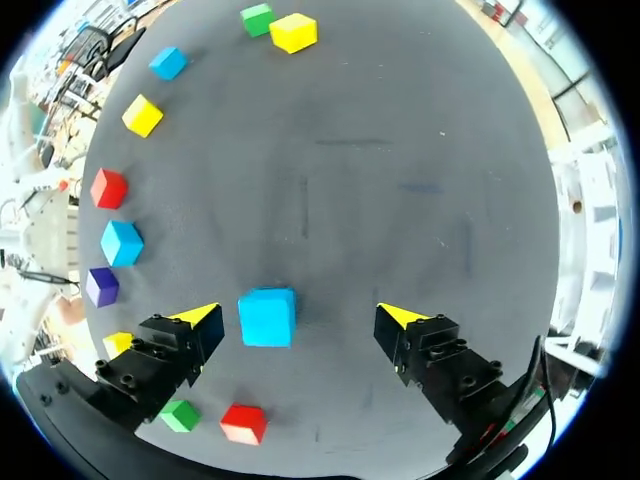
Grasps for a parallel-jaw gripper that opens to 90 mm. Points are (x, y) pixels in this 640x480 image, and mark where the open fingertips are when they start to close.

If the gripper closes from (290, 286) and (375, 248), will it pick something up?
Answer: No

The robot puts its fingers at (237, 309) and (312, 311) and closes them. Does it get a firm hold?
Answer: Yes

